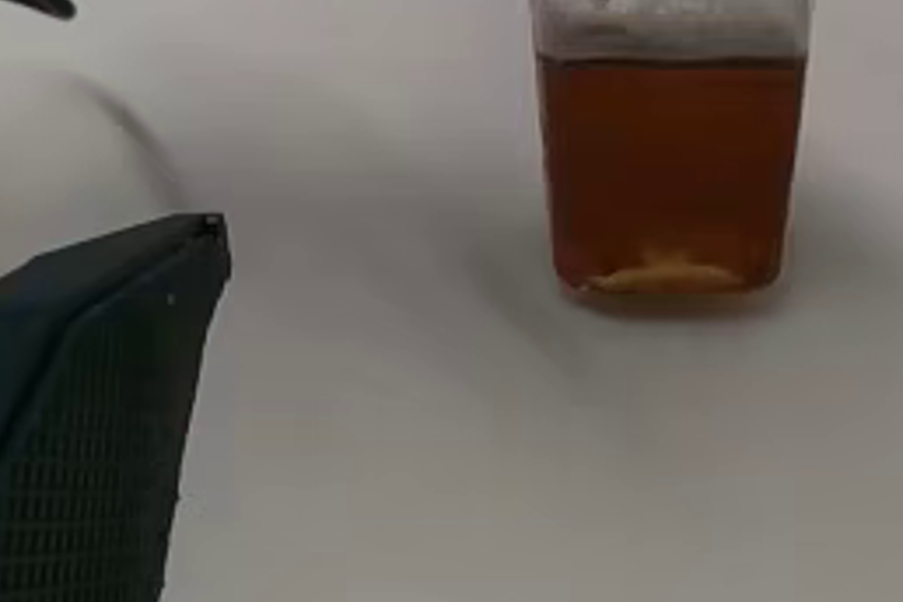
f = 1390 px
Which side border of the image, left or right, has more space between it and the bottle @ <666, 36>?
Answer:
Left.
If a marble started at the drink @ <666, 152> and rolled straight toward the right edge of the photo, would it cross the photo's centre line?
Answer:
No.
